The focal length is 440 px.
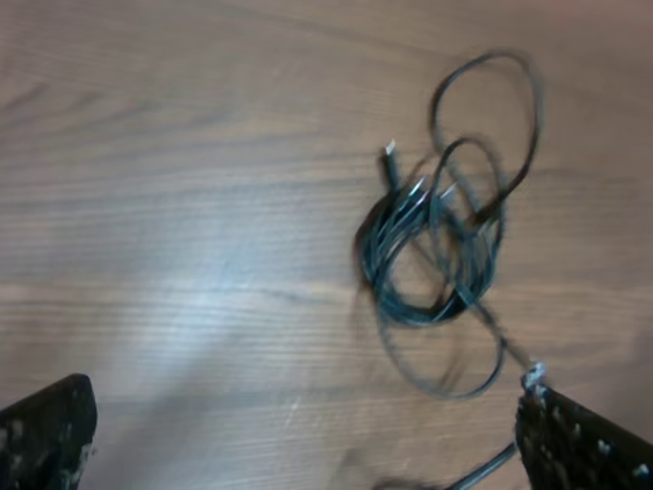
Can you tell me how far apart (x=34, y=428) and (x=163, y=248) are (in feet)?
0.71

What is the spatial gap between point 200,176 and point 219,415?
0.16m

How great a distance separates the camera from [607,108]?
495 mm

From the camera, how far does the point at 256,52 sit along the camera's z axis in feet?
1.09

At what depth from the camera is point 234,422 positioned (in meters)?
0.28

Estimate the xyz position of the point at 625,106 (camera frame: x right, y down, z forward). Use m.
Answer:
(0.339, -0.157, 0.509)

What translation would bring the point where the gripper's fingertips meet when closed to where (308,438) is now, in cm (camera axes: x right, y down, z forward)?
(-0.9, 9.8, 20.4)

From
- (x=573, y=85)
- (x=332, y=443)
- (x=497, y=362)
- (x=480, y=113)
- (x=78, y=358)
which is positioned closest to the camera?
(x=78, y=358)

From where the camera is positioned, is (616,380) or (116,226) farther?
(616,380)

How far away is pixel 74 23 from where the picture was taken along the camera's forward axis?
0.926 feet

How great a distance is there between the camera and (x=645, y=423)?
1.424 ft

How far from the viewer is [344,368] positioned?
318mm

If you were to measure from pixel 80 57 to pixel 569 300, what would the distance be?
44.7 centimetres

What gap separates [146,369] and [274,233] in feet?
0.40

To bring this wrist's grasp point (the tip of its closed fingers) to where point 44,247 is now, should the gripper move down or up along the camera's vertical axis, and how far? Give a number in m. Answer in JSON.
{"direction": "up", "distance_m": 0.033}

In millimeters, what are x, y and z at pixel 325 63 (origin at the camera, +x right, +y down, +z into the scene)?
(-1, -146, 356)

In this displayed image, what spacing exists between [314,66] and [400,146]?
95 mm

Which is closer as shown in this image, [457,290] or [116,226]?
[116,226]

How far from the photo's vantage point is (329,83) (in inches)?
13.91

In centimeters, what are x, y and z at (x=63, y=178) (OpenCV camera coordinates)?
(-16.1, -4.0, 26.4)

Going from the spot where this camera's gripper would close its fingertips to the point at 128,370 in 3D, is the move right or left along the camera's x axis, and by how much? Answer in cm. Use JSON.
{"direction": "left", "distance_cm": 11.5}

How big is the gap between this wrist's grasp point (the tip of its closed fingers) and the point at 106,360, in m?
0.21

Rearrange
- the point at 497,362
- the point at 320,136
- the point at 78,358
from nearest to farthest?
the point at 78,358 → the point at 320,136 → the point at 497,362

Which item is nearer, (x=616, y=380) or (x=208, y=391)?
(x=208, y=391)

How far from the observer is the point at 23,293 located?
0.25 metres

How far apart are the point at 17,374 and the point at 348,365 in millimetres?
205

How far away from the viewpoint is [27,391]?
0.24 metres
